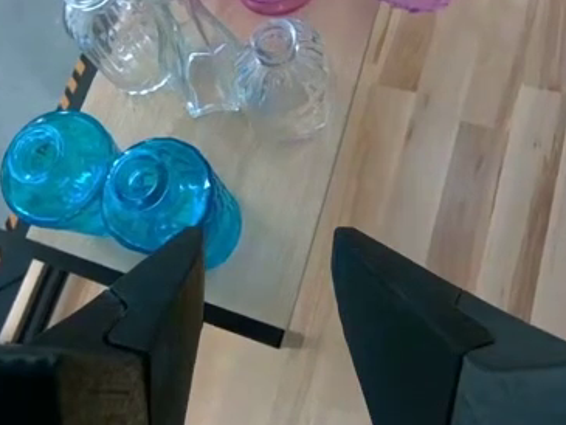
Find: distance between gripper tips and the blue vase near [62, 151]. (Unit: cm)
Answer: 19.5
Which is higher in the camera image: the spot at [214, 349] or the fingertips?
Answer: the fingertips
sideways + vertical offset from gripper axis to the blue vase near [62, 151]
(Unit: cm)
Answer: 10.2 to the left / 3.2 down
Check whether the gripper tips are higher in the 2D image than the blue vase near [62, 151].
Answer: no
